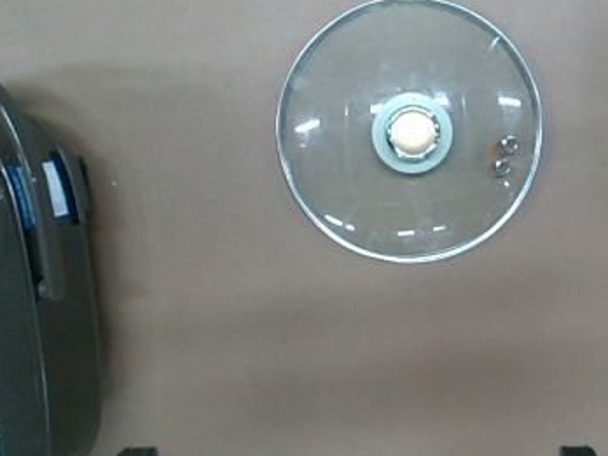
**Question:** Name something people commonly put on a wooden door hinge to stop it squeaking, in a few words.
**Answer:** Lubricating oil

**Question:** In this photo, does pixel 579,430 lie less than 300 mm from the point the shot was taken from? Return JSON.
**Answer:** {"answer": false}

**Question:** How far away from the viewer does pixel 186,142 sit? I need it in mm. Roughly is fine. Return JSON.
**Answer:** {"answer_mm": 635}

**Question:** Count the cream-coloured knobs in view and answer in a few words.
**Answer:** Just one

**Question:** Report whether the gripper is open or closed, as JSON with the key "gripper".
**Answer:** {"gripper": "open"}

**Question:** Which is closer to the camera if you compare the lid at pixel 407,130 and pixel 266,301? Return JSON.
**Answer:** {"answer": "lid at pixel 407,130"}

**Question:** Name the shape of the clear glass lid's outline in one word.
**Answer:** Circle

**Question:** Between the lid at pixel 407,130 and pixel 572,437, how far is it? I need it in mm. Roughly is fine. Return JSON.
**Answer:** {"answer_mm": 339}

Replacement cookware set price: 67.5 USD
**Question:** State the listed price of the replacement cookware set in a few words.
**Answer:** 67.5 USD

